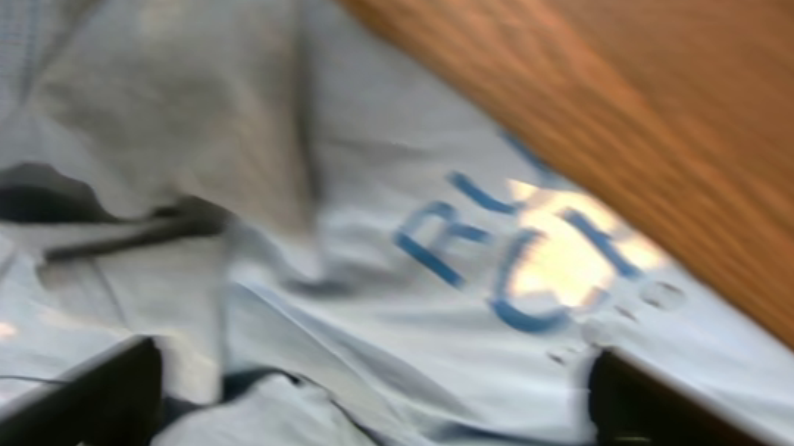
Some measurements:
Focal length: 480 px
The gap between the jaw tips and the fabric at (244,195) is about 10 cm.
